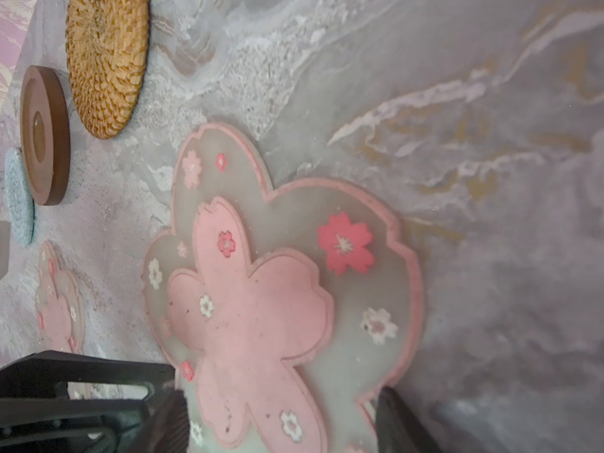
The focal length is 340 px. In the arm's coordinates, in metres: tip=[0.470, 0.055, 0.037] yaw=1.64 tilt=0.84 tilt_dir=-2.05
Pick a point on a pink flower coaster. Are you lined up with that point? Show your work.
Pink flower coaster: at (281, 278)
Where the gripper would land if lowered vertically: (323, 376)
Offset right in the image ≈ -0.017 m
Offset up in the image ≈ 0.027 m
Image right, in the arm's axes = (cos(yaw), sin(yaw)) = (cos(1.64), sin(1.64)) = (-0.069, 0.998)
Image up, in the arm's axes = (-sin(yaw), cos(yaw)) = (-0.998, -0.069)
Move = offset right × image right + offset up × image up = -0.017 × (-0.069, 0.998) + 0.027 × (-0.998, -0.069) = (-0.026, -0.019) m
Goal = tip + move = (0.470, 0.055) + (-0.026, -0.019) = (0.444, 0.036) m
Length of the move = √((-0.026)² + (-0.019)²) = 0.032 m
Lined up (within 0.02 m)? 0.032 ≥ 0.02, so no
